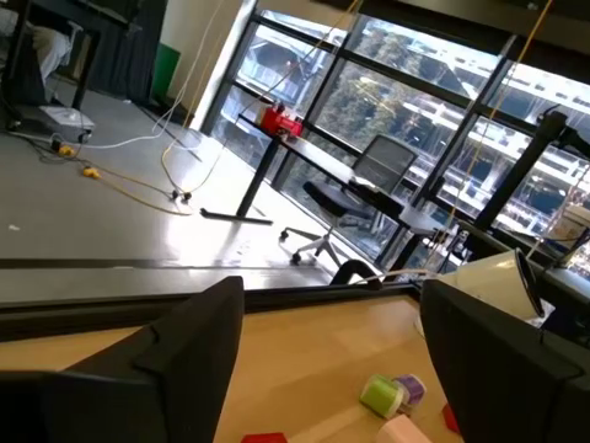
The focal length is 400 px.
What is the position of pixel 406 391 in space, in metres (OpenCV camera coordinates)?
(0.119, 0.182, 0.422)

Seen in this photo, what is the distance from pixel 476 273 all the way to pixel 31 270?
5.543 feet

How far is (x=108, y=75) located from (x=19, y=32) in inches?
80.10

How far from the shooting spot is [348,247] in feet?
11.90

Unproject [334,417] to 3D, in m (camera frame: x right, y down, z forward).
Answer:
(0.038, 0.185, 0.372)

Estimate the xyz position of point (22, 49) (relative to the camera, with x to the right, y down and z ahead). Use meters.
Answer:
(-1.862, -1.173, 2.697)

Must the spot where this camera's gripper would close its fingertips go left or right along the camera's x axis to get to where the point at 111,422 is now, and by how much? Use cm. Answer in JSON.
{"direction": "left", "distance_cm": 3.1}

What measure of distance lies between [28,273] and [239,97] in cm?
398.8

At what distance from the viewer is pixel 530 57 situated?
10.945 feet

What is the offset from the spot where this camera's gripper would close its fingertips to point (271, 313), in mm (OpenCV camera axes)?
(-39, 92, 376)

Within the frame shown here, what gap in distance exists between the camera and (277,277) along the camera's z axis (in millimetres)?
2691

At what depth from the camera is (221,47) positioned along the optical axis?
16.410ft

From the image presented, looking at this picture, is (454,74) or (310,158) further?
(454,74)

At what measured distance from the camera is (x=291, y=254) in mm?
3211

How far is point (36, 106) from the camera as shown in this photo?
289.6 cm

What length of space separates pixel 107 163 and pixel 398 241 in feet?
8.13

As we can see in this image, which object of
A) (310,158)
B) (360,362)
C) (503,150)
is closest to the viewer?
(360,362)

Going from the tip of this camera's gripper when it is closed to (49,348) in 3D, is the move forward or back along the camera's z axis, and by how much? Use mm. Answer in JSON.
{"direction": "forward", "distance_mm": 178}

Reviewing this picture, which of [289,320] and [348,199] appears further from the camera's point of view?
[348,199]

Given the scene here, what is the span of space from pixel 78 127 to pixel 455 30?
333.5 cm

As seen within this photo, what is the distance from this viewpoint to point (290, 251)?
126.96 inches

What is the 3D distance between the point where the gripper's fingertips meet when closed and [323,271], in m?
3.15

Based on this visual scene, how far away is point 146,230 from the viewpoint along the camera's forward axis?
2403 millimetres

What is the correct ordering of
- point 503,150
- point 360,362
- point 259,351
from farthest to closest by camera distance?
point 503,150, point 360,362, point 259,351

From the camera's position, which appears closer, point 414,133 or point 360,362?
point 360,362

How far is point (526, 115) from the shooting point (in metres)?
3.35

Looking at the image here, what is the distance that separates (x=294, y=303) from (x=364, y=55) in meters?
4.17
